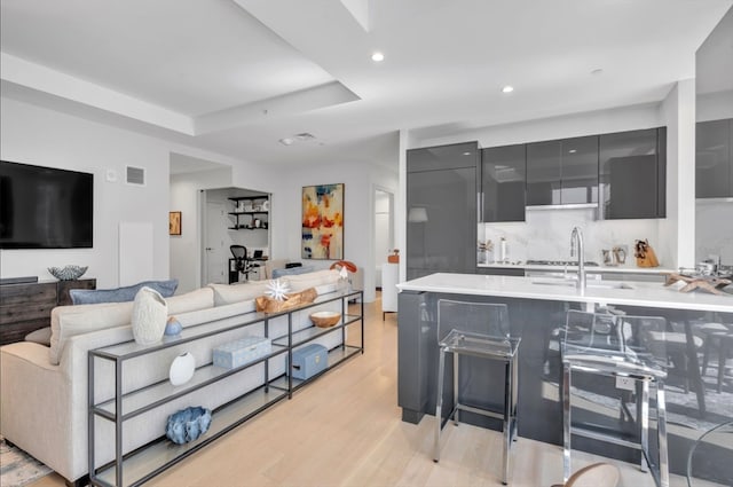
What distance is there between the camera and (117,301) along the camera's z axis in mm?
2307

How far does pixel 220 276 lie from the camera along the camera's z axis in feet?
26.1

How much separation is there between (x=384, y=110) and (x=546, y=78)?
1.67 m

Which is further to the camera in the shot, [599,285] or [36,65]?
[36,65]

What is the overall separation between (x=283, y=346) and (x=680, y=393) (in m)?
2.48

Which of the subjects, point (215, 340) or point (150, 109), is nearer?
point (215, 340)

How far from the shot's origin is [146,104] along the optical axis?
14.4 ft

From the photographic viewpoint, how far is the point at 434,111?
4.02 meters

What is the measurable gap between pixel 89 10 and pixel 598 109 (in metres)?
4.97

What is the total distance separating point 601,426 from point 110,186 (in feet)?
18.7

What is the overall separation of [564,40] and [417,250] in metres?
2.71

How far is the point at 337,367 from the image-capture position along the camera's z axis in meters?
3.34

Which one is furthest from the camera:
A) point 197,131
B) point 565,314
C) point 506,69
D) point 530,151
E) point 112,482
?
point 197,131

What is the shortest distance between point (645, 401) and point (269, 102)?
14.7ft

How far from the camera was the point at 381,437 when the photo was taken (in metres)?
2.19

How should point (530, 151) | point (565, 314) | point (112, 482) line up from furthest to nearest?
point (530, 151)
point (565, 314)
point (112, 482)

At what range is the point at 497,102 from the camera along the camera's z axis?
12.3 ft

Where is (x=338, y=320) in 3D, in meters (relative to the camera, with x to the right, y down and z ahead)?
(-0.28, 0.75, 3.37)

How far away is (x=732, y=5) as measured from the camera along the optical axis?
2.17 m

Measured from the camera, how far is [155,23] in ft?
8.95

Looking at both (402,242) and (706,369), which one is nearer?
(706,369)

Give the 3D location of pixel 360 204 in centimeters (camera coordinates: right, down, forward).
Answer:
(-12, -75, 662)

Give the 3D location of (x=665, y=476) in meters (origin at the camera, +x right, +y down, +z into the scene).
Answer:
(1.37, 1.06, 1.57)
